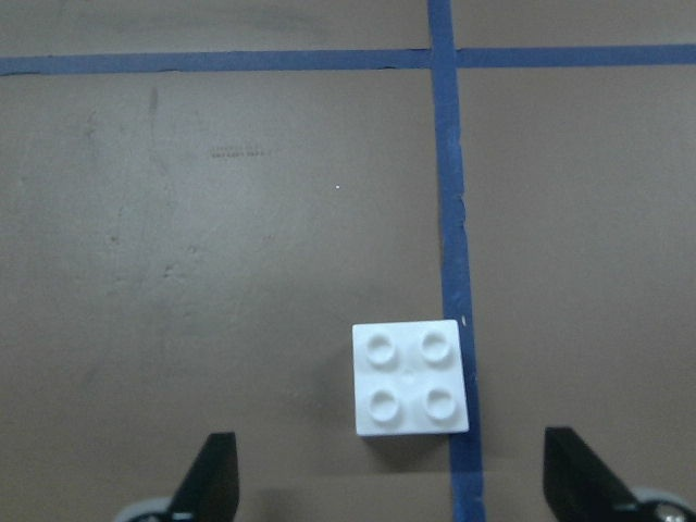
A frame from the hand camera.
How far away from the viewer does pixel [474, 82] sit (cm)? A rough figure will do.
20 centimetres

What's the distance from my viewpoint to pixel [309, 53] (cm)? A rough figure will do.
21 centimetres

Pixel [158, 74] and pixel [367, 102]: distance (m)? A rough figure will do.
0.09 metres

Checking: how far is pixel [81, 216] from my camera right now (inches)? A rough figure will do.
8 inches

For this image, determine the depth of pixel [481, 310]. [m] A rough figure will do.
0.17 metres

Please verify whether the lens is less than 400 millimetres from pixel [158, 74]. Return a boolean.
true

